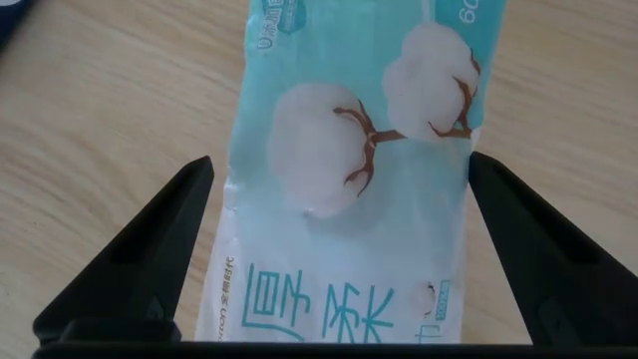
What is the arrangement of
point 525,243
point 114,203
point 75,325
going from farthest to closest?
1. point 114,203
2. point 525,243
3. point 75,325

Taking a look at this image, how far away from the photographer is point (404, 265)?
11.5 centimetres

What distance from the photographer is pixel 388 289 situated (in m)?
0.114

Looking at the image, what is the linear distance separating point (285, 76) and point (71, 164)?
0.535ft

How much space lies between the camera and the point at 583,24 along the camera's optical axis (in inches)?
7.35

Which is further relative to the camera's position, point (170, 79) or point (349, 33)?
point (170, 79)

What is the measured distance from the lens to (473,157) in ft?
0.411

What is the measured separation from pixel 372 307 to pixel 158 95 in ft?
0.575

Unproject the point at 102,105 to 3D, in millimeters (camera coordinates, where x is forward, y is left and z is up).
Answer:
(203, 135, 46)

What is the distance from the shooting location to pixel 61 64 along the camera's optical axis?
206 millimetres

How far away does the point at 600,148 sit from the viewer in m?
0.181

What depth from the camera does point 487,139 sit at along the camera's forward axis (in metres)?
0.188

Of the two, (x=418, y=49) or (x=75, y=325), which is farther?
(x=418, y=49)

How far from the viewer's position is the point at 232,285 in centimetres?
12.0

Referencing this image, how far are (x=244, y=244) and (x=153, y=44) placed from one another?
0.156 m

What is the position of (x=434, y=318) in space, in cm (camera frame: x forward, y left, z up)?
(11.4, -4.1, -4.9)

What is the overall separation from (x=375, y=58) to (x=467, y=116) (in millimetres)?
42

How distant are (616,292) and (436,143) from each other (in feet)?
0.215

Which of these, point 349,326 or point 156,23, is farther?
point 156,23

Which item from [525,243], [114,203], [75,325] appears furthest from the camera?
[114,203]

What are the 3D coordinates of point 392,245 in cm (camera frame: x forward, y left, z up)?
(11.5, -2.6, -2.4)

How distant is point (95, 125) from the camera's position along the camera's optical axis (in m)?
0.202
